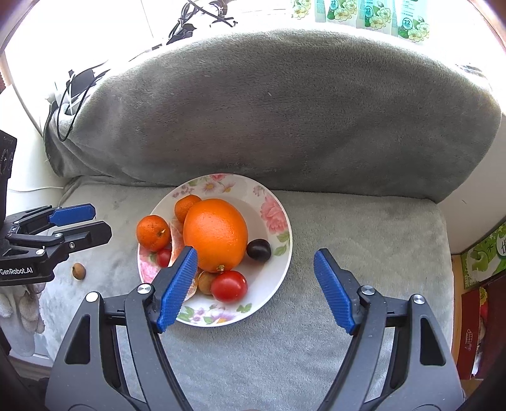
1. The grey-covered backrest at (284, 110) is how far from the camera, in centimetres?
15 centimetres
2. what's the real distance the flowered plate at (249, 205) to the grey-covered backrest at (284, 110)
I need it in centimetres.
11 centimetres
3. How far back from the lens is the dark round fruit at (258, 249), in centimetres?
18 centimetres
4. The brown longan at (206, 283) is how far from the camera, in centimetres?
17 centimetres
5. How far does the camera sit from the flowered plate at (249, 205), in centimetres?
23 centimetres
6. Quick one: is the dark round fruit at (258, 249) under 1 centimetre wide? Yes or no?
no
